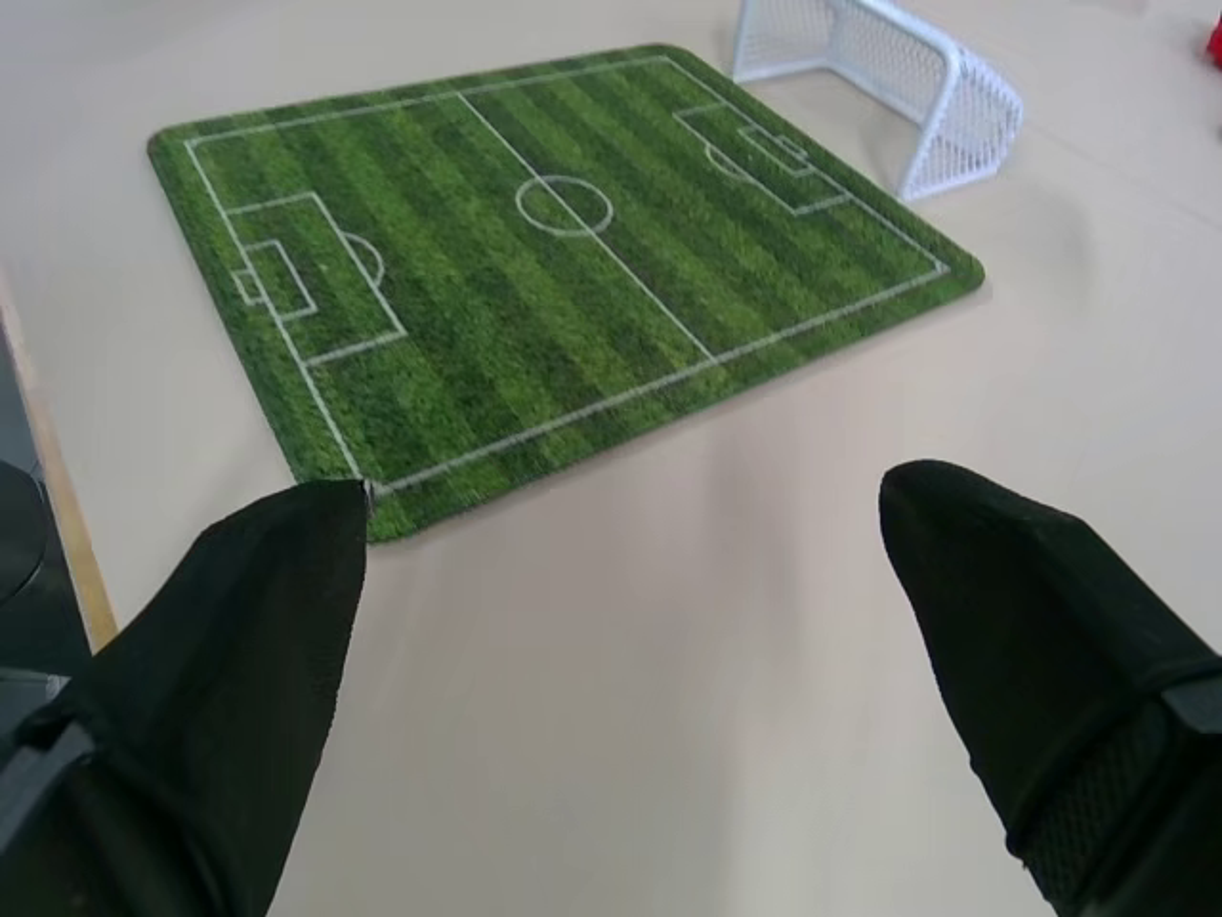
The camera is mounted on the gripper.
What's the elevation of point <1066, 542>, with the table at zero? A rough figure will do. It's 9 centimetres up.
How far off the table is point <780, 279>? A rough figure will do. Its height is 0 centimetres.
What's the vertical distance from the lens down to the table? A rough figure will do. It's 15 centimetres up.
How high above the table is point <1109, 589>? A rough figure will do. It's 9 centimetres up.
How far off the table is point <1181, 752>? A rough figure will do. It's 10 centimetres up.
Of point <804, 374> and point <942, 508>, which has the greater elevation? Point <942, 508> is higher.
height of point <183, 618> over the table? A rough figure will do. It's 9 centimetres up.
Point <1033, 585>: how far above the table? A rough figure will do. It's 9 centimetres up.
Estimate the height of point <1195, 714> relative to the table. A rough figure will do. It's 10 centimetres up.
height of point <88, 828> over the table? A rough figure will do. It's 9 centimetres up.
